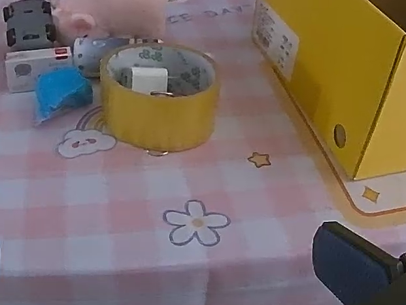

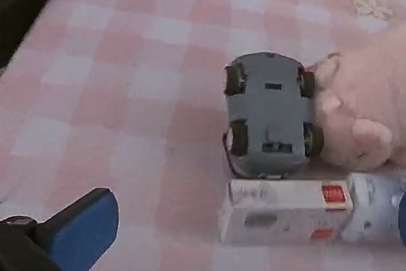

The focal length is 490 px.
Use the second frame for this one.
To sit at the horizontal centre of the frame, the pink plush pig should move left.
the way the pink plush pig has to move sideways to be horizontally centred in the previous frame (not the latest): right.
